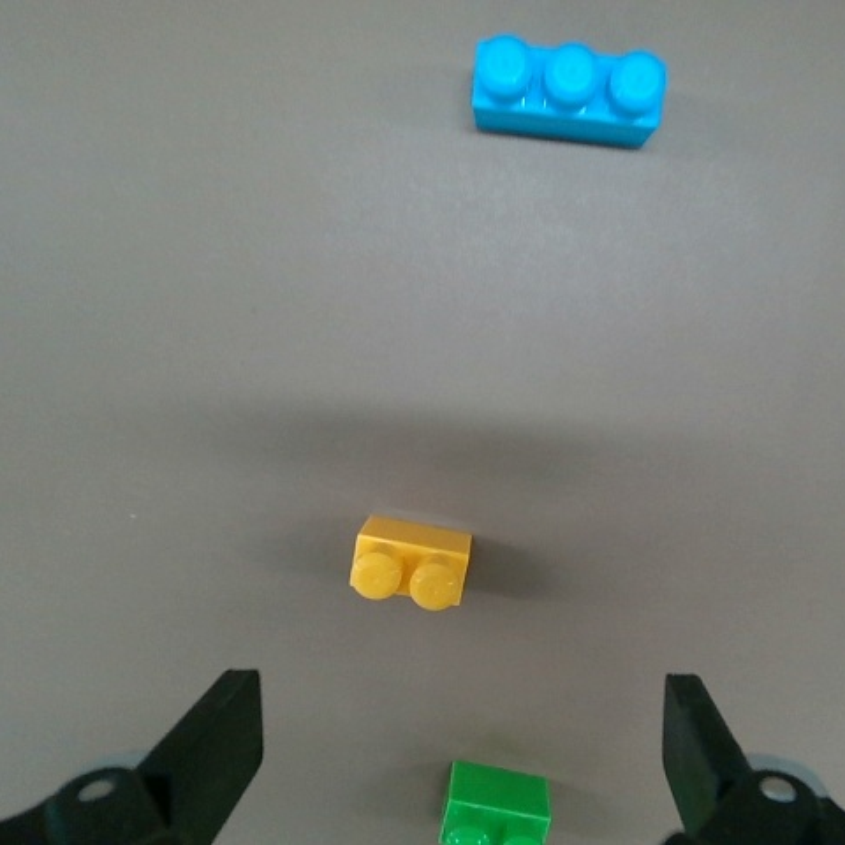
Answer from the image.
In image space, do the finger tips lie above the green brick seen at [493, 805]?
Yes
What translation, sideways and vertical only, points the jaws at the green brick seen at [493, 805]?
Right 1 mm and down 184 mm
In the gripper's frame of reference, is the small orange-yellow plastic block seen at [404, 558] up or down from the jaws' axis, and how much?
Down 26 mm
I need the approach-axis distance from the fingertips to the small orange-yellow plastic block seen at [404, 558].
208 mm
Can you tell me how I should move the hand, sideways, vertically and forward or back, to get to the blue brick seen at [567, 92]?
Right 38 mm, up 208 mm and forward 177 mm
